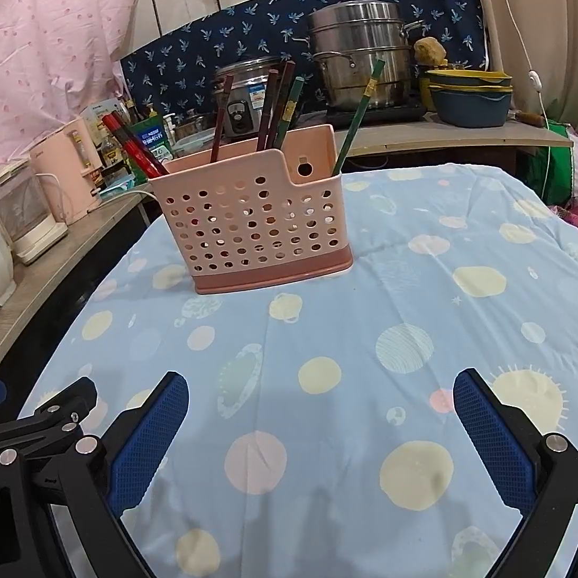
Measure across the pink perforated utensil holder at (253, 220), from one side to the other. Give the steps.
Physical span ≈ 15.8 cm
Opposite edges: (238, 142), (269, 286)
Span in pixels = √((269 - 238)² + (286 - 142)²) = 147 px
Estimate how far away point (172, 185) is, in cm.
27.6
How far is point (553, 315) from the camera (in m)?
0.24
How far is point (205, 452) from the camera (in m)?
0.20
